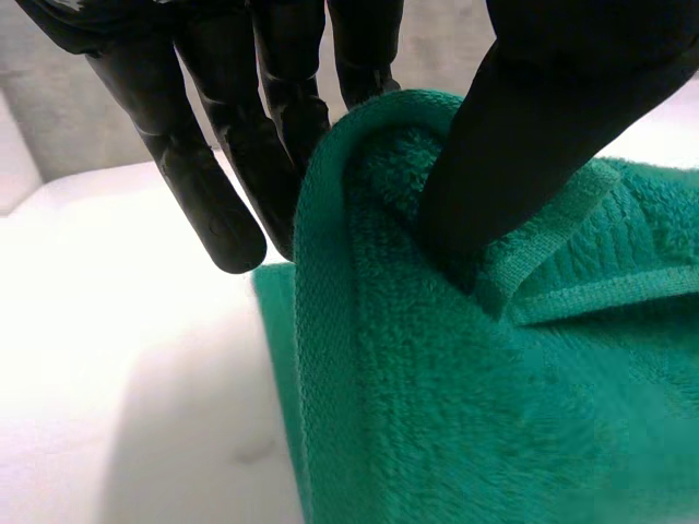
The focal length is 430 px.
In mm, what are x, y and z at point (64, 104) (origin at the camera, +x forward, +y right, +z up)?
(579, -389, 220)

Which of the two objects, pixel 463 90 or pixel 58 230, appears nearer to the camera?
pixel 58 230

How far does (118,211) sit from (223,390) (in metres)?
0.333

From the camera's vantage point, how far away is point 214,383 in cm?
20.9

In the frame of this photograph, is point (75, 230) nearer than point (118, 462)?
No

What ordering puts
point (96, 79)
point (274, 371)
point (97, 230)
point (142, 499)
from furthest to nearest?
1. point (96, 79)
2. point (97, 230)
3. point (274, 371)
4. point (142, 499)

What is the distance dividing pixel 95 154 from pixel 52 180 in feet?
0.226

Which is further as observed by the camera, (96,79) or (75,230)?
(96,79)

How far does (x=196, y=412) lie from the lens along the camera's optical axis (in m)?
0.194

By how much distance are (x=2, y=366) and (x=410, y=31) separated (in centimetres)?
65.3

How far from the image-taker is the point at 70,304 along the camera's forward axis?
0.292 metres

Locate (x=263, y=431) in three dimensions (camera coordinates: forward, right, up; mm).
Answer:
(181, -37, -71)

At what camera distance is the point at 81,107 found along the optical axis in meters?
0.585

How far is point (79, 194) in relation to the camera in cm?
52.4

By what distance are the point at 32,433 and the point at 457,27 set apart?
72.5 centimetres

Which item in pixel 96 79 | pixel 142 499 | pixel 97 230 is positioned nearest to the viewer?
pixel 142 499

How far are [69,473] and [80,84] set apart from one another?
0.577 m

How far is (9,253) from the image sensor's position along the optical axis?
0.387 meters

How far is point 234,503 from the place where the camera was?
15.3 cm

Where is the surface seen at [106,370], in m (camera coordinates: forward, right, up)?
(0.226, -0.129, -0.056)

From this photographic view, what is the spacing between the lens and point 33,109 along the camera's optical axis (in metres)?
0.572

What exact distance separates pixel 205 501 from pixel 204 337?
10.3cm

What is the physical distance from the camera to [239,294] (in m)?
0.281
